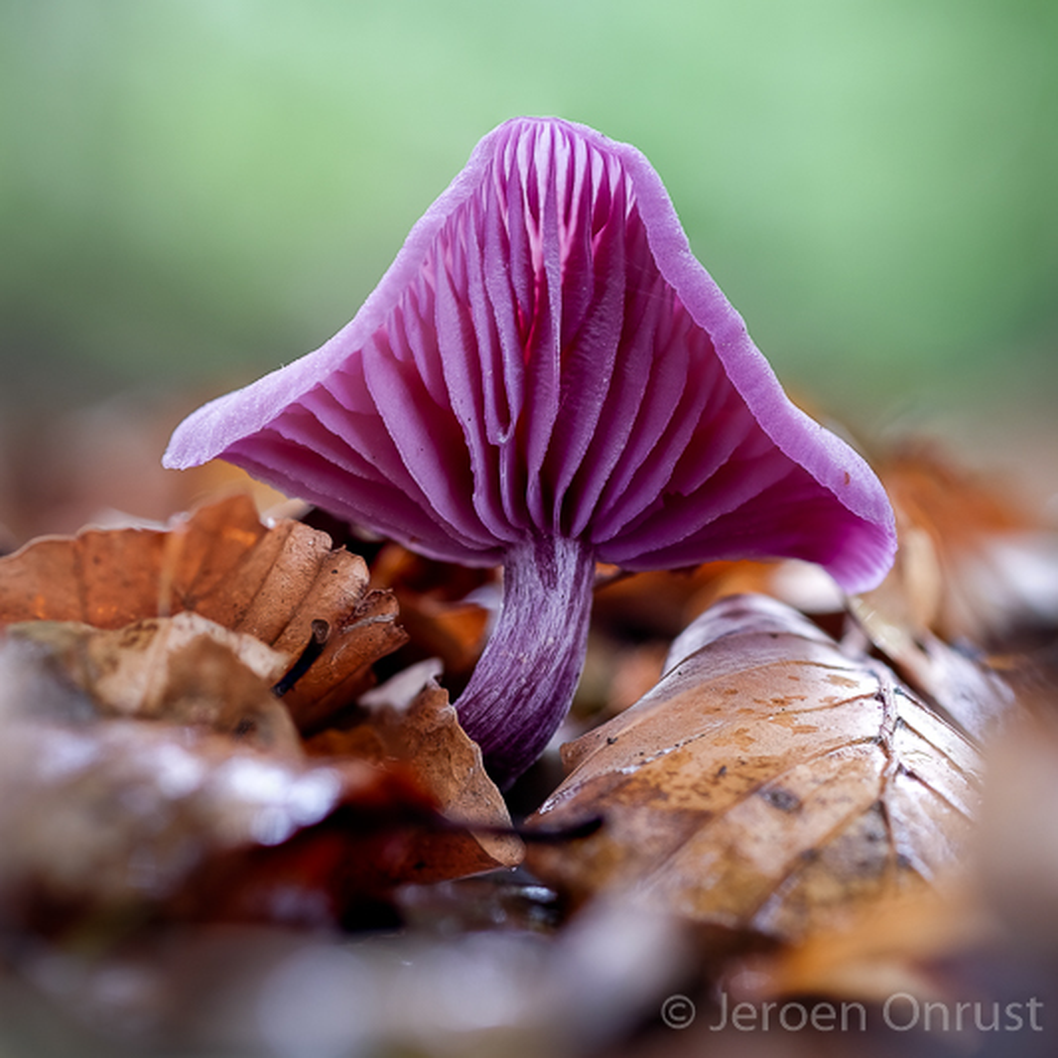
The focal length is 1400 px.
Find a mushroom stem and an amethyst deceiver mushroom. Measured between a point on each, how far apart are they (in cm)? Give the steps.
Mushroom stem: pixel (530, 654), depth ≈ 9.3 cm
Amethyst deceiver mushroom: pixel (552, 415), depth ≈ 8.8 cm
Offset across the image ≈ 1.5 cm
Depth offset = 9.3 − 8.8 = 0.5 cm
Straight-line distance = √(offset across the image² + depth offset²) = √(1.5² + 0.5²) = 1.6 cm
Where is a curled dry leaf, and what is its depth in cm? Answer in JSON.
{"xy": [763, 783], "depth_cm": 7.2}
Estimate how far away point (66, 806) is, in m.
0.061
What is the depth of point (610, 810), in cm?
7.1
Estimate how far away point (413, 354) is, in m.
0.089
